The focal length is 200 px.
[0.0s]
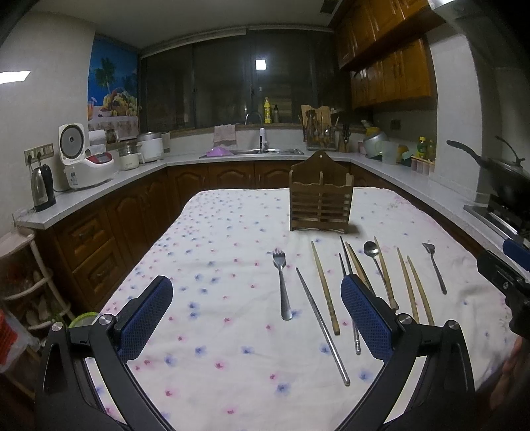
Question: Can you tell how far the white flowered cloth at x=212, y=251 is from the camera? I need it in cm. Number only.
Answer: 40.9

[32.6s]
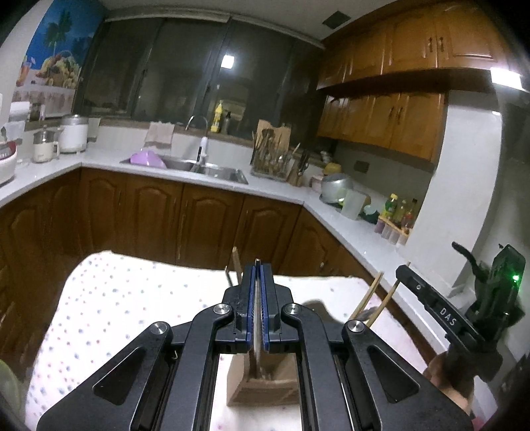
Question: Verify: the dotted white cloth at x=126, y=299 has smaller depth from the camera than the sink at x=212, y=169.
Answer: yes

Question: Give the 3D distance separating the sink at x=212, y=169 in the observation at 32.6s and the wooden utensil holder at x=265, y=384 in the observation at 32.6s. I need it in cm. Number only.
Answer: 141.4

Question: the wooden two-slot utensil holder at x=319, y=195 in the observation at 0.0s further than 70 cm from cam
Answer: no

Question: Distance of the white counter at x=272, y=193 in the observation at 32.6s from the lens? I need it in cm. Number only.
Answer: 120.9

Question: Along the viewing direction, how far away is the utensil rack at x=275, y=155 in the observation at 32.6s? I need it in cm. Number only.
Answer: 148.3

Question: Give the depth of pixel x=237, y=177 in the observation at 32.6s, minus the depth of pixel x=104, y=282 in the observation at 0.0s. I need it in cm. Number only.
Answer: 53.3

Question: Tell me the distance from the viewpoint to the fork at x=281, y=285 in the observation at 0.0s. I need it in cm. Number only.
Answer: 31.3

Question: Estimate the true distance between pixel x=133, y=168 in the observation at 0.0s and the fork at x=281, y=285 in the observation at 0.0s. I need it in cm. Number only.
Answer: 155.4

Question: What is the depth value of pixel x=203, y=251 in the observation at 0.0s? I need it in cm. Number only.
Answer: 41.1

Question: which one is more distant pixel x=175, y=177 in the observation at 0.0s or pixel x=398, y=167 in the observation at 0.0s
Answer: pixel x=175, y=177 in the observation at 0.0s

